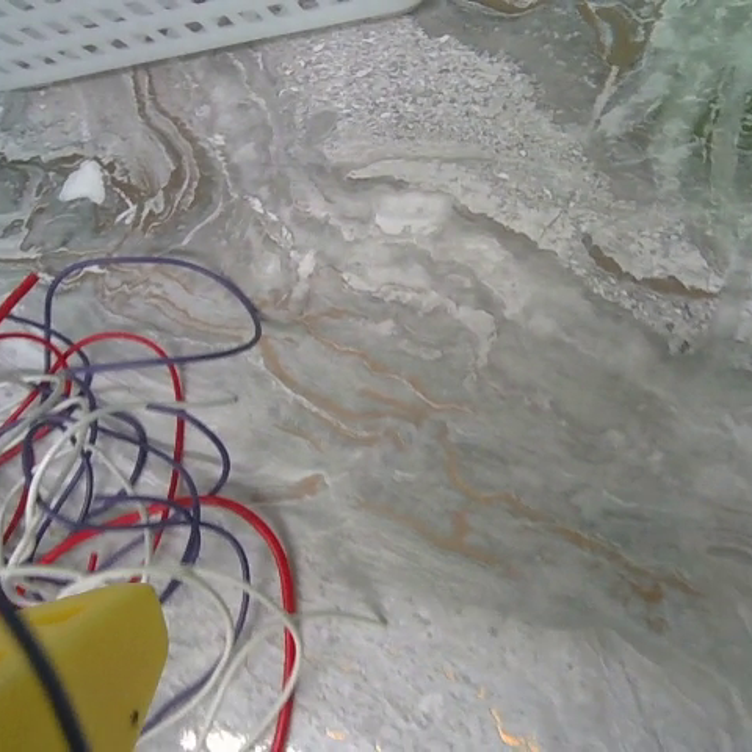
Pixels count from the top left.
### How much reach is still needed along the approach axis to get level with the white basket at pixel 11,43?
The white basket at pixel 11,43: 16.6 cm.

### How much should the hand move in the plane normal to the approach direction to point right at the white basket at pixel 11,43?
It's 15.2 cm to the left and 8.7 cm up.

